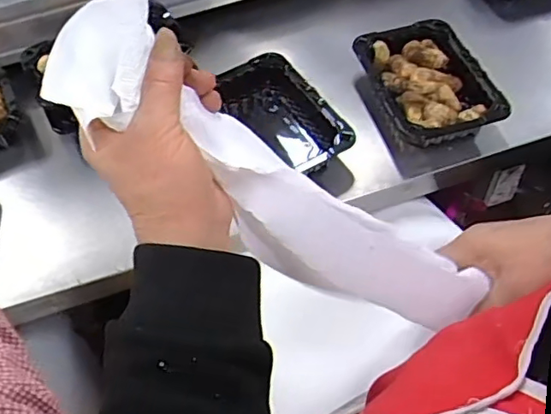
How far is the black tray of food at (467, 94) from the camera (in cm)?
69.3
